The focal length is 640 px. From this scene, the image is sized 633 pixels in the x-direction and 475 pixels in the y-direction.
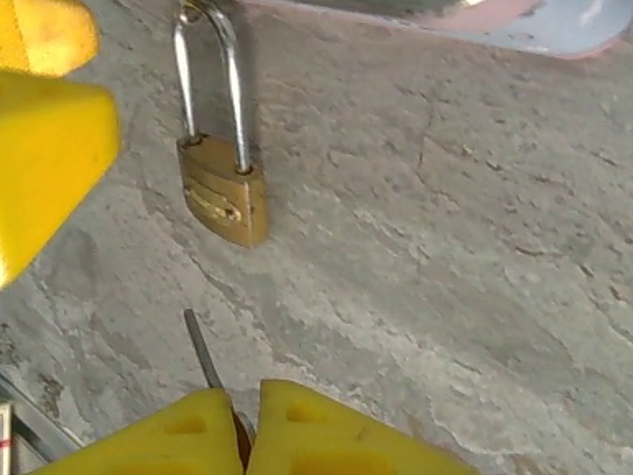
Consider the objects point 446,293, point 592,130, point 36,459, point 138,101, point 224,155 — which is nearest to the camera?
point 592,130

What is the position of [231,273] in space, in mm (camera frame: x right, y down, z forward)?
(-28, 11, 206)

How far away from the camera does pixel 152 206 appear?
224 mm

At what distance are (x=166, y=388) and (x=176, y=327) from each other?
23 mm

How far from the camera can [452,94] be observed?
0.523ft

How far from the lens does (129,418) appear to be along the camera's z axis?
241 millimetres

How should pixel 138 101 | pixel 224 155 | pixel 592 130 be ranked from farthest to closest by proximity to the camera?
pixel 138 101 > pixel 224 155 > pixel 592 130

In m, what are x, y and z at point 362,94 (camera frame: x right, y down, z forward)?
(0.012, -0.039, 0.173)

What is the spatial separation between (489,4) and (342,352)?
0.12m

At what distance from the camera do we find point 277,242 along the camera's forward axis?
0.19 m

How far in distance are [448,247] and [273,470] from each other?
0.10m

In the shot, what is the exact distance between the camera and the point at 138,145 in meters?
0.23

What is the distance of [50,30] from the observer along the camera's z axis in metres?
0.15

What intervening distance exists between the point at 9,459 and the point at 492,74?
0.888 feet

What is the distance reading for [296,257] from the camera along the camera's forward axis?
0.19 metres

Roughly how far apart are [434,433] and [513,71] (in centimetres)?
9.1

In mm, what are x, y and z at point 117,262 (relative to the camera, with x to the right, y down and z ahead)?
(-75, 9, 237)

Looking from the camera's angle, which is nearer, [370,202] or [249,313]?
[370,202]

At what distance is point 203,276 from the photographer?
21.3 centimetres

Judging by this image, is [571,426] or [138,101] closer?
[571,426]

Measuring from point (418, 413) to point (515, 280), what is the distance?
0.145 feet

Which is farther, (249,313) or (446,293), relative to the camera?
(249,313)

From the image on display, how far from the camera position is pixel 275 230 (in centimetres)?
19.4
